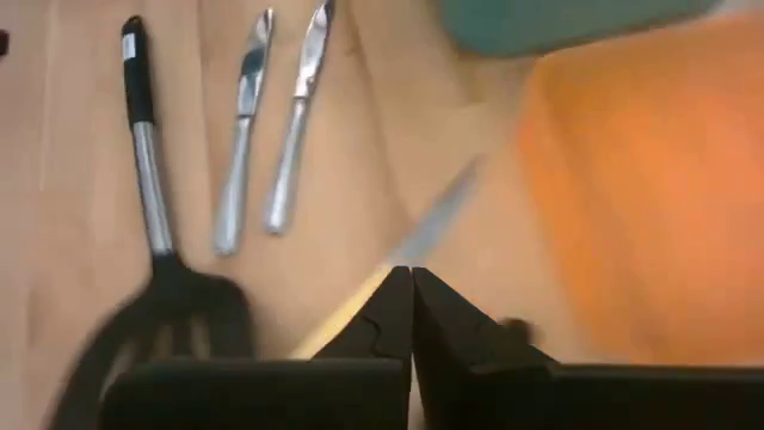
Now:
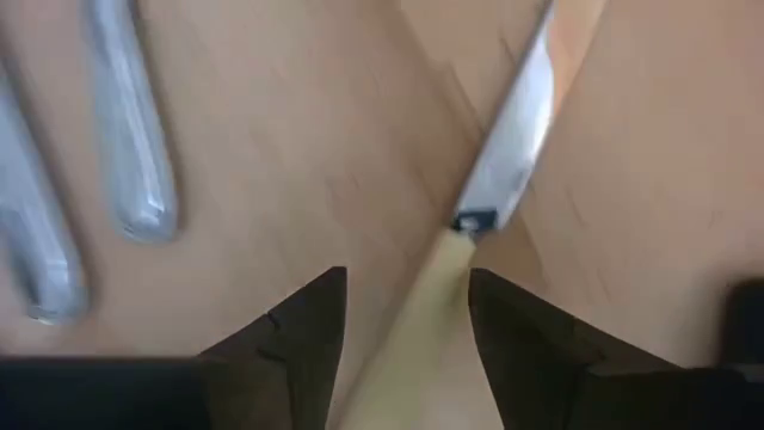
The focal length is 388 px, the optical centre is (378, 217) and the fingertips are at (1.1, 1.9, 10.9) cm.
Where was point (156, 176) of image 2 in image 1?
[282, 205]
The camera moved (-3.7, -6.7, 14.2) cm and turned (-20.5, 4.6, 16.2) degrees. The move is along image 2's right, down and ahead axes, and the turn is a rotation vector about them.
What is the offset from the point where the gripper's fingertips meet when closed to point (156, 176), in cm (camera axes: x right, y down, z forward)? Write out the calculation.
Same point in image 1: (282, 205)
Lens distortion: small
Corrected for the turn = (282, 205) rotated by (20.5, -4.6, -16.2) degrees = (220, 94)
Shift in y = 94 - 176 = -82 px
Pixels from centre = 94 - 217 = -123 px
Depth = (focal length × move down - pixels from centre × move ahead) / shift = (388 × (-6.7) - (-123) × 14.2) / (-82) = (-2599.6 - (-1746.6)) / (-82) = -853 / (-82) = 10.4 cm
Right of the camera = (x - centre x) × depth / focal length = (156 - 378) × 10.4 / 388 = -6.0 cm
Down from the camera = (y - centre y) × depth / focal length = (176 - 217) × 10.4 / 388 = -1.1 cm
Offset = (right, down, depth) - fingertips = (-6.0, -1.1, 10.4) - (1.1, 1.9, 10.9) = (-7.1, -3.0, -0.5) cm
Is that point where the fingertips would close? no
